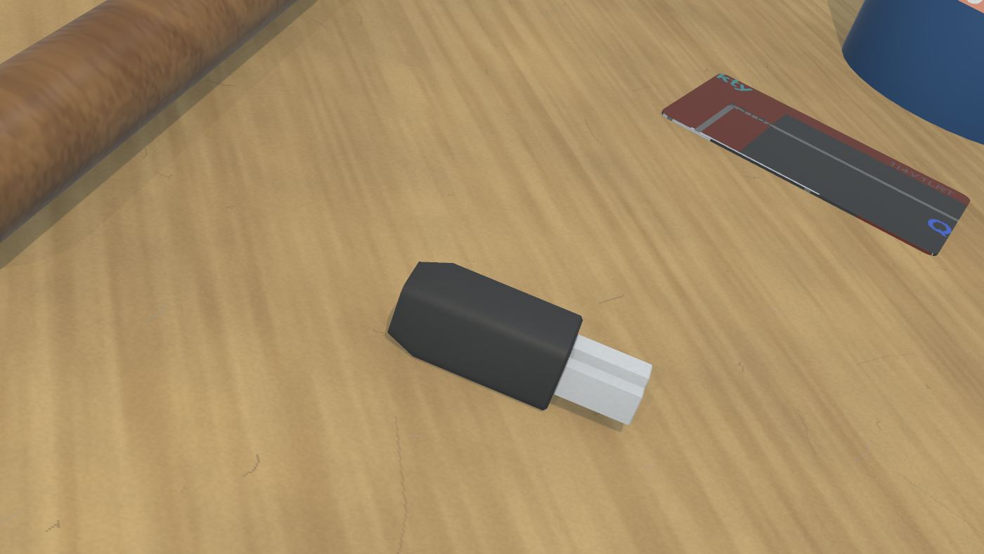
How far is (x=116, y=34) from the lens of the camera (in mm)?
260

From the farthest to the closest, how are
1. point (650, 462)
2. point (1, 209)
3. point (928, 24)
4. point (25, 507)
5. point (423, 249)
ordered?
point (928, 24) → point (423, 249) → point (650, 462) → point (1, 209) → point (25, 507)

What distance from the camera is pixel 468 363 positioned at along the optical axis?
9.60 inches

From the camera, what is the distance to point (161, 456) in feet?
0.675

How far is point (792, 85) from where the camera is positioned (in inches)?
17.34

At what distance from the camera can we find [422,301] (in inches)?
9.48

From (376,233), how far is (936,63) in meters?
0.247

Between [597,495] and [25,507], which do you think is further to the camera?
[597,495]

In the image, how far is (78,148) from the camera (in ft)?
0.784

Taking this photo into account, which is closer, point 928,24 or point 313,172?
point 313,172

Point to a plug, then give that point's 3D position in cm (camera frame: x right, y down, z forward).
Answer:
(512,342), at (0.4, 1.2, 23.9)

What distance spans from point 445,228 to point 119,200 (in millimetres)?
70

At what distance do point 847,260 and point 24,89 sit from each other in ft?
0.673

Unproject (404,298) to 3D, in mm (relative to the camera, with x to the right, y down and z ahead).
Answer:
(-16, 4, 242)

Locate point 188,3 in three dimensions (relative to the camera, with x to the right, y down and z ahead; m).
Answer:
(-0.065, -0.058, 0.285)

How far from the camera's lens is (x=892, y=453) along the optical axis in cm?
27.2

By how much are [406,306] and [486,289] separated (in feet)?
0.050

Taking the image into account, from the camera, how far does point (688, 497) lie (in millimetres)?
238
